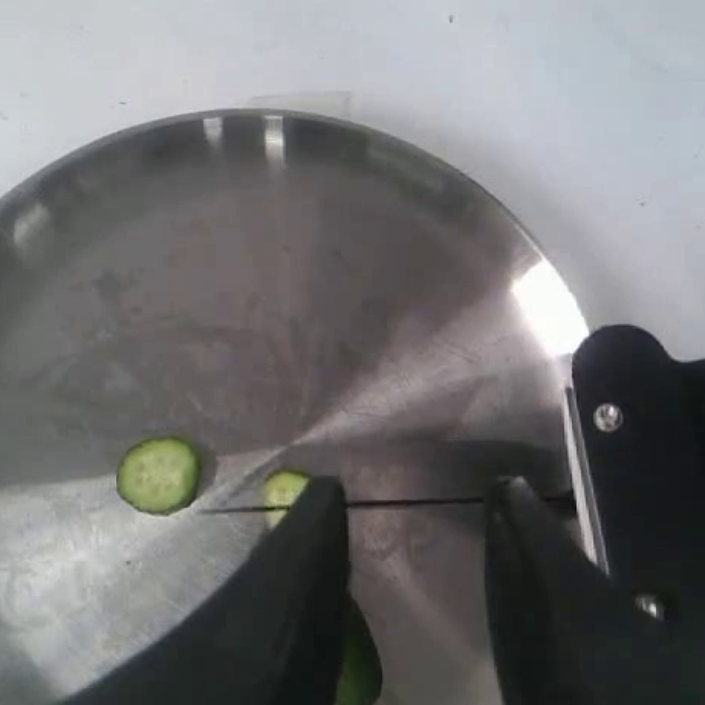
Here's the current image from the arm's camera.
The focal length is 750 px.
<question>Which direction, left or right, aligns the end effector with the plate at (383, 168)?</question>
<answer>Left, I think.</answer>
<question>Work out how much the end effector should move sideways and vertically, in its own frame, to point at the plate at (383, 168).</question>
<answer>Move the gripper 1.2 centimeters to the left and 2.5 centimeters up.</answer>
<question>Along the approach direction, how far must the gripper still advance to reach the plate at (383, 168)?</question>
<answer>The plate at (383, 168): 22.0 centimeters.</answer>
